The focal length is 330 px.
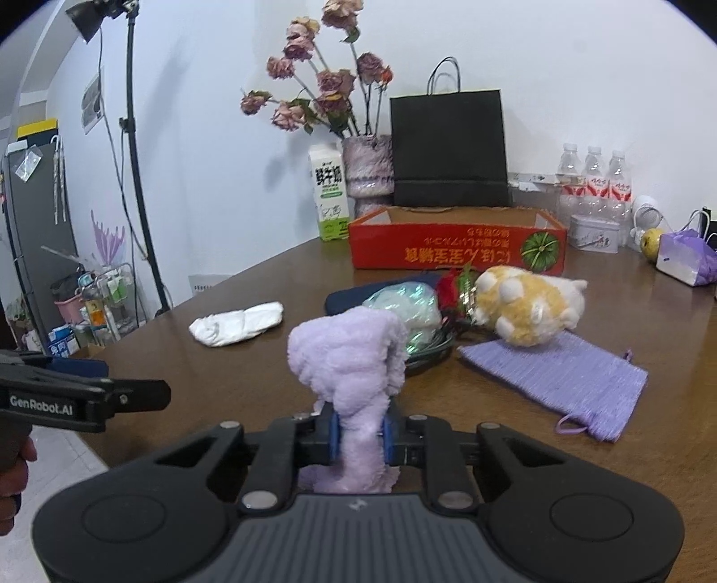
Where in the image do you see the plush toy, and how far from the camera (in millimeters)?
(524,309), 221 millimeters

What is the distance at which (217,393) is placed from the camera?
257mm

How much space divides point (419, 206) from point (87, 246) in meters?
2.367

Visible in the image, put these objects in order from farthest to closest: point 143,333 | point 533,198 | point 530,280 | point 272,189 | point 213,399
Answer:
point 272,189, point 533,198, point 143,333, point 213,399, point 530,280

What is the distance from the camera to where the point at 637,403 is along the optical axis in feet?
0.582

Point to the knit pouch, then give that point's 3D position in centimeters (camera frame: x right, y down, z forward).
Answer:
[556,381], at (14.1, 4.2, 20.8)

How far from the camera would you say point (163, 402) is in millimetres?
171

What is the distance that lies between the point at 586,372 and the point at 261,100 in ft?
2.804

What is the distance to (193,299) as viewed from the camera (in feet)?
1.625

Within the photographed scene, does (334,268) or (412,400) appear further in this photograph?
(334,268)

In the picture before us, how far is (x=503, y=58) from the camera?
0.547 meters

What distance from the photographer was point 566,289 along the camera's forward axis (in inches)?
10.51

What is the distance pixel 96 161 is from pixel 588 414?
2335 mm

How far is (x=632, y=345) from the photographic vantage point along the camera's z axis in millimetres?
245

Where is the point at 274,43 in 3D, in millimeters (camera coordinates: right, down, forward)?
(-268, -876, 741)

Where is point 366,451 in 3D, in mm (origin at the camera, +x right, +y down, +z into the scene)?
(2, 45, 111)

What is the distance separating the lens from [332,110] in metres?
0.623

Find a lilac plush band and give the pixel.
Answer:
(354, 359)

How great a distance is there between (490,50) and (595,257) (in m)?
0.547

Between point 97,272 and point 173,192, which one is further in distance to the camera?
point 97,272
